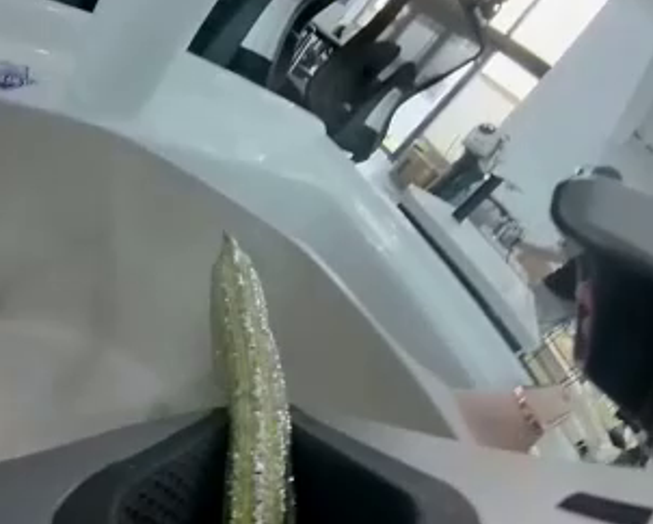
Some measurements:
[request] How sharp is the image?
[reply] Rather blurry
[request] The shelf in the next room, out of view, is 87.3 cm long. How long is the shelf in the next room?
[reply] The shelf in the next room is 87.3 cm long.
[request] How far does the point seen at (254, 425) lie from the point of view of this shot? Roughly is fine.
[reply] 84 mm
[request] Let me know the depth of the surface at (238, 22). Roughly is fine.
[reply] 479 mm
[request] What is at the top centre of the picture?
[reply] It is a dark office chair.
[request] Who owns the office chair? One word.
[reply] Unknown
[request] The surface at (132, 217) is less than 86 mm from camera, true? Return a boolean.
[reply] false
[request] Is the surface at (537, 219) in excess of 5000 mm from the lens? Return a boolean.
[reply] false
